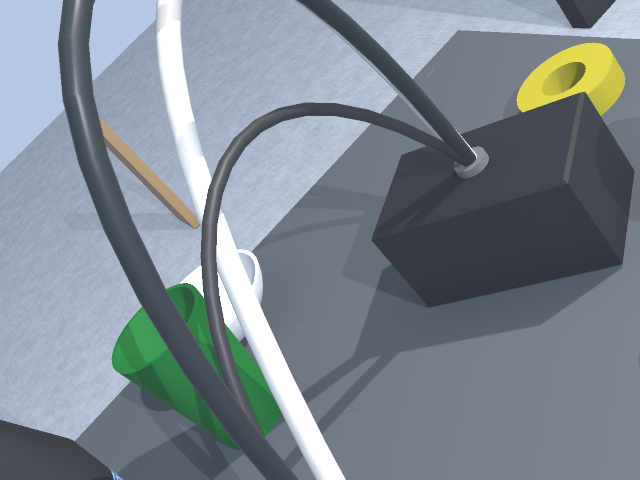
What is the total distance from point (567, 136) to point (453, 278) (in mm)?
108

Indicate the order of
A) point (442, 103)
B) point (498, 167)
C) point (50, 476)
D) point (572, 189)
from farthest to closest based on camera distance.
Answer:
point (442, 103), point (498, 167), point (572, 189), point (50, 476)

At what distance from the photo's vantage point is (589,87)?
0.609 metres

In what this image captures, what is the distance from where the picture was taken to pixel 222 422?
12.52 inches

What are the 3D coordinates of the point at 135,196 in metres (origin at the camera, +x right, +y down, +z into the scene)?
(-0.654, -0.154, 3.408)

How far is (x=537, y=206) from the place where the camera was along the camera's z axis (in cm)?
49.6

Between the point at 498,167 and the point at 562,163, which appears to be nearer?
the point at 562,163

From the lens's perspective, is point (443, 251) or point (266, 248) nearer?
point (443, 251)

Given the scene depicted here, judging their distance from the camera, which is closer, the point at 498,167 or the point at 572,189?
the point at 572,189

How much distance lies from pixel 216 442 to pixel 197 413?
0.058m

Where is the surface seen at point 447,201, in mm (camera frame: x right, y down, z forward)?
(70, -21, 530)

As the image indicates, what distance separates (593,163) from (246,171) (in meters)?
2.486

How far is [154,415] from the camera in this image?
2.294 ft

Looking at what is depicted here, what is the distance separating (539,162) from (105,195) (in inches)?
11.20

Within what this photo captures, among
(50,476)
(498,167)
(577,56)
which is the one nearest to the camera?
(50,476)

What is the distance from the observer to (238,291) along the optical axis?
1.287 feet

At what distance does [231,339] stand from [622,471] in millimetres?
249

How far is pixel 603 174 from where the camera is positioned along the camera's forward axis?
51.7 centimetres

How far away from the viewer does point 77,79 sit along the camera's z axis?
27.9 centimetres

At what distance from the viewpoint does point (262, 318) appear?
395 mm

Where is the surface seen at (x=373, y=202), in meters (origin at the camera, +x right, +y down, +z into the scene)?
(0.040, -0.028, 0.716)

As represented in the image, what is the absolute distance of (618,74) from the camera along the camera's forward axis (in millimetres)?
618

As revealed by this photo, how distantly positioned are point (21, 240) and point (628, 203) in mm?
3597
